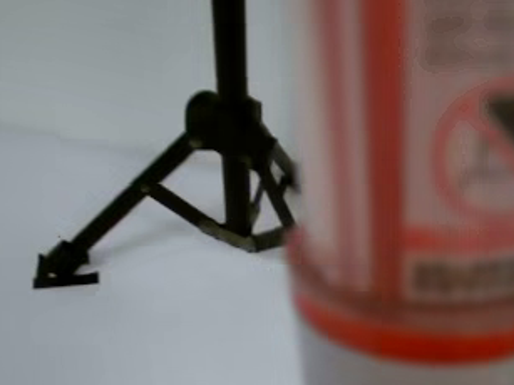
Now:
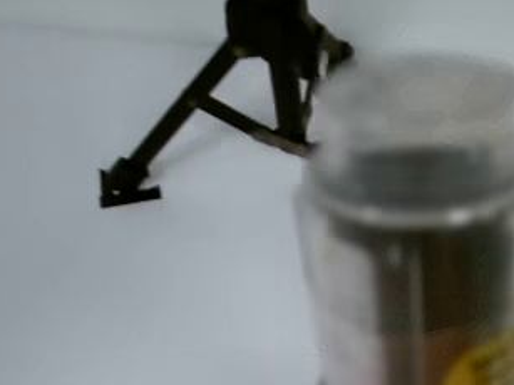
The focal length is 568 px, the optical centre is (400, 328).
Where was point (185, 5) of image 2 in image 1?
[147, 123]
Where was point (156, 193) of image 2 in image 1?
[94, 278]
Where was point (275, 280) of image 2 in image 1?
[209, 362]
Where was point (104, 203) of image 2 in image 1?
[38, 284]
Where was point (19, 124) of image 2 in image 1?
out of view
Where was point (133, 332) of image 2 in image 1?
out of view
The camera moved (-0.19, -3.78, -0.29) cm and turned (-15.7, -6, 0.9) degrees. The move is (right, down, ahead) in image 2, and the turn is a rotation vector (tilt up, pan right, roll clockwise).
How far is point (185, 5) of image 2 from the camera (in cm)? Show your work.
In image 1: (147, 123)
Lens distortion: small
Corrected for the turn = (147, 123) rotated by (15.7, 6, -0.9) degrees = (179, -59)
Parallax in y = -59 - 5 = -64 px
Pixels from centre = -59 - 328 = -387 px
Depth = (focal length * move down - pixels from centre * move ahead) / parallax = (568 * (-3.78) - (-387) * (-0.29)) / (-64) = (-2147.04 - 112.23) / (-64) = -2259.27 / (-64) = 35.3 cm
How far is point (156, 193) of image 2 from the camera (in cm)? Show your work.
In image 1: (94, 278)
Lens distortion: small
Corrected for the turn = (94, 278) rotated by (15.7, 6, -0.9) degrees = (149, 124)
Parallax in y = 124 - 193 = -69 px
Pixels from centre = 124 - 328 = -204 px
Depth = (focal length * move down - pixels from centre * move ahead) / parallax = (568 * (-3.78) - (-204) * (-0.29)) / (-69) = (-2147.04 - 59.16) / (-69) = -2206.2 / (-69) = 32.0 cm
